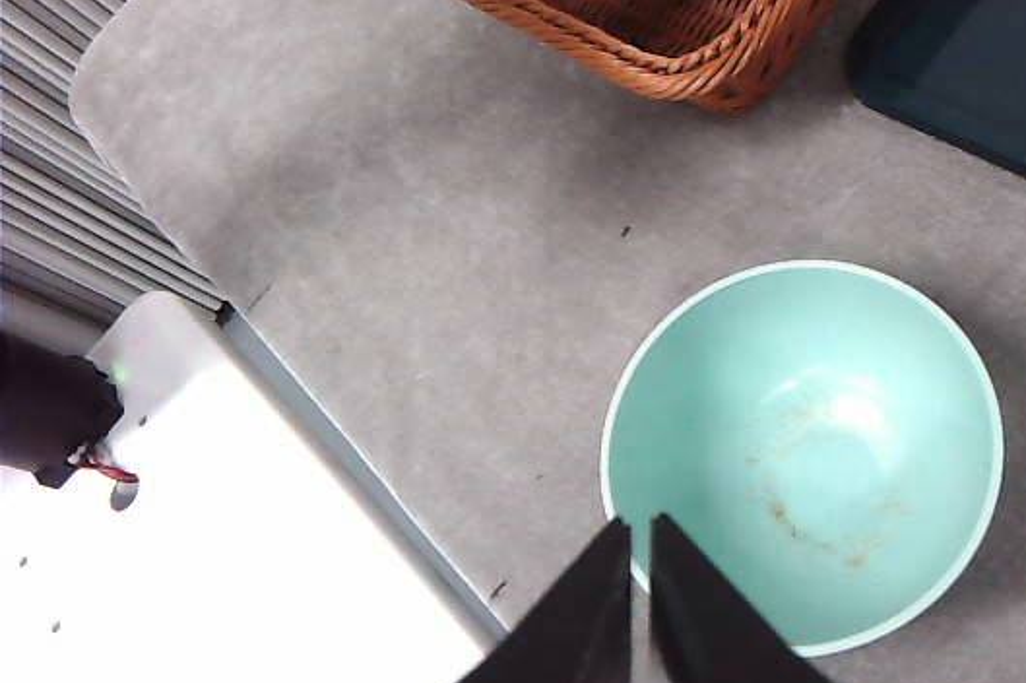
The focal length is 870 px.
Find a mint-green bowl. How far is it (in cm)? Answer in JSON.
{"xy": [807, 414], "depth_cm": 31.2}
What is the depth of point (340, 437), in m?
0.408
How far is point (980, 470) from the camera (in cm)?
25.1
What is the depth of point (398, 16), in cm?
50.1
